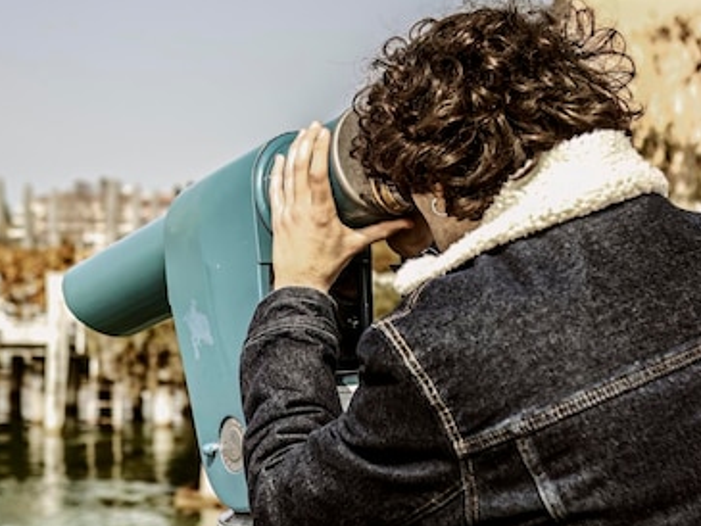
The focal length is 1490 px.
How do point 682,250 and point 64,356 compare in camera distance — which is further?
point 64,356

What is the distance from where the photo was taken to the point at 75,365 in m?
18.6

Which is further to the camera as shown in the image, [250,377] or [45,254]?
[45,254]

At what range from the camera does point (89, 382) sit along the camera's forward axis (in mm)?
18566

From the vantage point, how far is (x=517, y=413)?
4.02 feet

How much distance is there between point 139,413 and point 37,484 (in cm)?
480

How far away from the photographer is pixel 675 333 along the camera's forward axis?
4.08 feet

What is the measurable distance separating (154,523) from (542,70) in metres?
11.0

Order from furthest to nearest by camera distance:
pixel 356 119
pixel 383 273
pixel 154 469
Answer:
pixel 154 469 > pixel 383 273 > pixel 356 119

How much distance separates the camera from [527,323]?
4.01 feet

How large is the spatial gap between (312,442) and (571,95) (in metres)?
0.39

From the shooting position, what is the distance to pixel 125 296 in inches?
80.2

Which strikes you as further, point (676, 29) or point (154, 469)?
point (154, 469)

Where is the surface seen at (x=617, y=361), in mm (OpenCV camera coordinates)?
(221, 82, 1229)

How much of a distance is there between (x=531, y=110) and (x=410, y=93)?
0.12 m

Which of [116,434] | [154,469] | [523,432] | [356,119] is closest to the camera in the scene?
[523,432]

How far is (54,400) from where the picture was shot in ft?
56.2

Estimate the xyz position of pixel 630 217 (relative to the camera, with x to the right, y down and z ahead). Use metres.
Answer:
(0.24, -0.04, 1.28)

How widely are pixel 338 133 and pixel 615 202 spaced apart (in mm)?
389

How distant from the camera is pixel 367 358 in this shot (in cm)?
128

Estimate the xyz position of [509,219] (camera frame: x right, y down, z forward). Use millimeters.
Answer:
(139, -38, 1294)

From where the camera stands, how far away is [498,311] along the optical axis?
1.23 meters

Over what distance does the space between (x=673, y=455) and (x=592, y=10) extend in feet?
1.65
